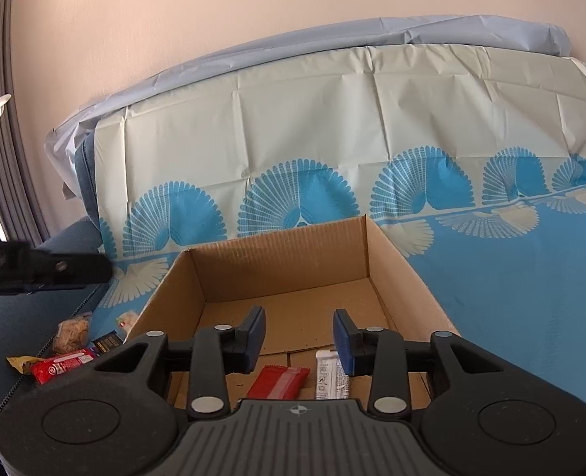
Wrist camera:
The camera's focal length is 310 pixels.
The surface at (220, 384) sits 65 mm from the camera.
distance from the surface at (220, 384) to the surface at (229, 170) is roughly 643 mm
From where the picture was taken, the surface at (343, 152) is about 676 mm away.
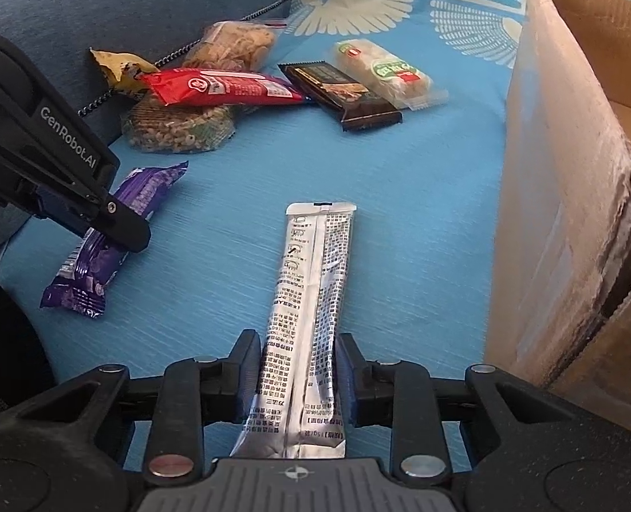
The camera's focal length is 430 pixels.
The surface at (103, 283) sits 201 mm from the camera.
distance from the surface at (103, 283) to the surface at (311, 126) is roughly 198 mm
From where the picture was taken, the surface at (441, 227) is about 244 mm away.
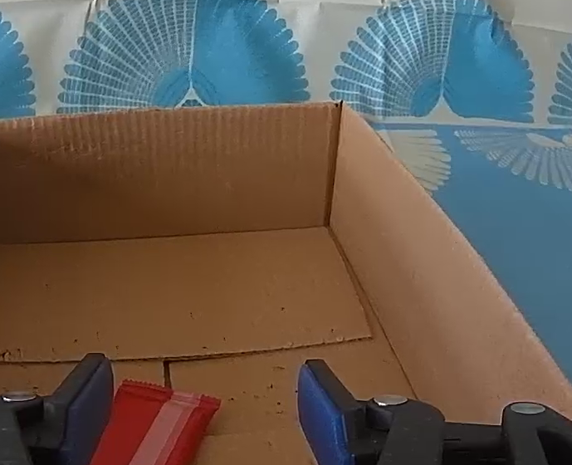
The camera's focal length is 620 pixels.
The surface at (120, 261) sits 434 mm from the camera.
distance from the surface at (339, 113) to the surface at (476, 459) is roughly 366 mm
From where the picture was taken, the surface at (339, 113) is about 436 mm away.
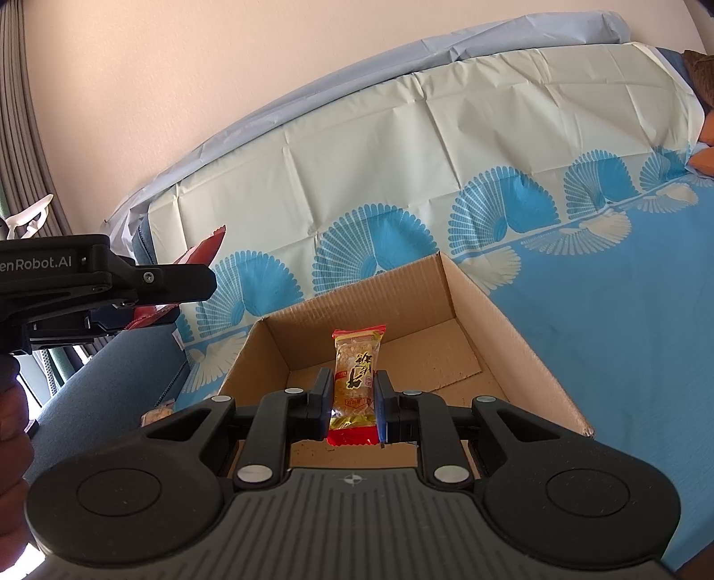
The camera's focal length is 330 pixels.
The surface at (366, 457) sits 307 mm from the camera.
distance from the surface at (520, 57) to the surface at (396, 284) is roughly 687 mm
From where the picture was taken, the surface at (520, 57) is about 578 mm away.
